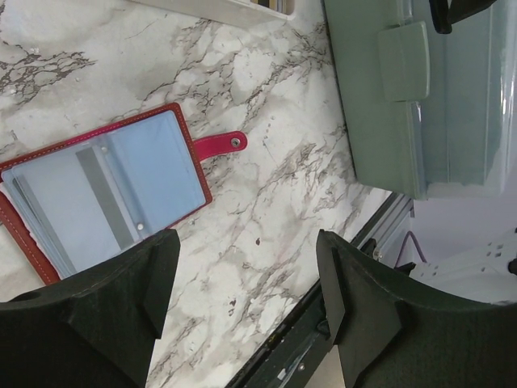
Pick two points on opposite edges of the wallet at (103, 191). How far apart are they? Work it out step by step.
Physical span ≈ 20.2 cm
Edge pixels: (9, 230), (243, 134)
Span in pixels = √((243 - 9)² + (230 - 134)²) = 253 px
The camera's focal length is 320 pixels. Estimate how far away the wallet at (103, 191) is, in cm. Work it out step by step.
Distance from the camera = focal length · physical span / span in pixels = 320 · 20.2 / 253 = 25.5 cm
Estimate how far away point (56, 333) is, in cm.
6.2
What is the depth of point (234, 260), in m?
0.373
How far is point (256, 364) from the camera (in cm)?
43.0
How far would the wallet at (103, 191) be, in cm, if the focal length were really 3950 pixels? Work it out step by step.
Distance from the camera = focal length · physical span / span in pixels = 3950 · 20.2 / 253 = 315.4 cm
